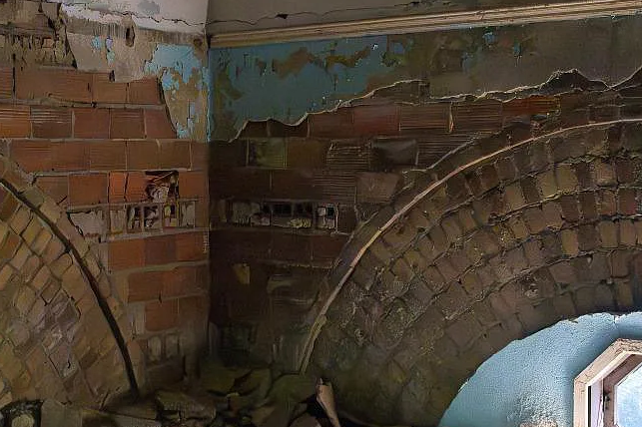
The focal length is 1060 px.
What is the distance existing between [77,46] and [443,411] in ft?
7.90

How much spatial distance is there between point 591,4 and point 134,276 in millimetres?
2373

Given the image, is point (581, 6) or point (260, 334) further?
point (260, 334)

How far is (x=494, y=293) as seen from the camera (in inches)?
193

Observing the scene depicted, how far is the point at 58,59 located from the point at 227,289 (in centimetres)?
157

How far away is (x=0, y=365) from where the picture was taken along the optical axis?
440 centimetres

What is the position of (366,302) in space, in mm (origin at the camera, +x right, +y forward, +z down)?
(214, 5171, 432)

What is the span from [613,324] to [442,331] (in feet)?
2.47

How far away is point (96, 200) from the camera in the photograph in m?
4.83

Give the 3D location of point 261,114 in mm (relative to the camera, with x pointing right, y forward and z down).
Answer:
(-310, 5386, -504)

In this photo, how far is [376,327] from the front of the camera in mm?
5152

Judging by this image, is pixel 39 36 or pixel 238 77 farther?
pixel 238 77

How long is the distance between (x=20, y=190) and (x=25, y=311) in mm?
537

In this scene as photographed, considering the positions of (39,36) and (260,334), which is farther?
(260,334)

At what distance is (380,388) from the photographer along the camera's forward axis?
16.9ft

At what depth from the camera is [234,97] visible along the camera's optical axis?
544cm

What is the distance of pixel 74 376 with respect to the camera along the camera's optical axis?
4.76 m

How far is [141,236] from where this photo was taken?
200 inches

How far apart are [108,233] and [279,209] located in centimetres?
91

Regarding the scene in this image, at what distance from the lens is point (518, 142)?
474 centimetres

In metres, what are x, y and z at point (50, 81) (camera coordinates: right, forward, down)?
(-1.19, 4.56, -0.58)
